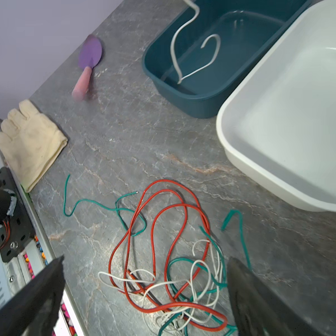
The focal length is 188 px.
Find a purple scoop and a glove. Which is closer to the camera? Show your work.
Purple scoop: at (89, 55), depth: about 48.9 cm
Glove: at (31, 139), depth: about 43.5 cm
Comparison: 43.5 < 48.9
Answer: glove
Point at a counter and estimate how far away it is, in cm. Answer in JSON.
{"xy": [135, 131], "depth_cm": 35.2}
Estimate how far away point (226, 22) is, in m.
0.366
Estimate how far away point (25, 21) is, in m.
0.475
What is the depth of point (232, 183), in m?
0.260
